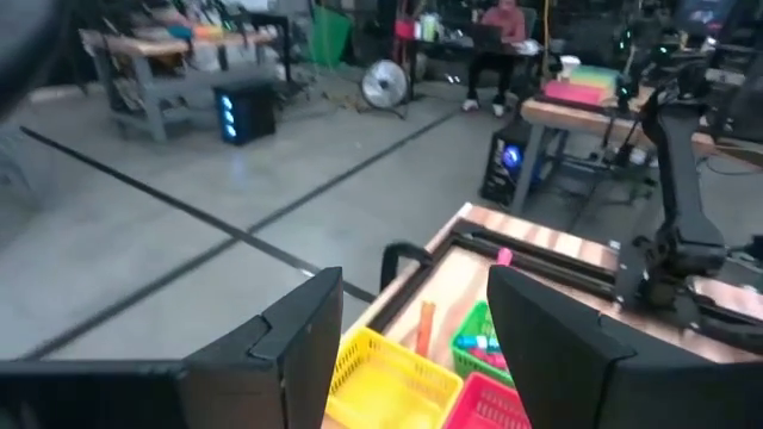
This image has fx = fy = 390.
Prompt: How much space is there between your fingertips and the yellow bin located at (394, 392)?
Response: 44.3 centimeters

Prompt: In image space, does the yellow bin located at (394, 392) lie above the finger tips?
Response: no

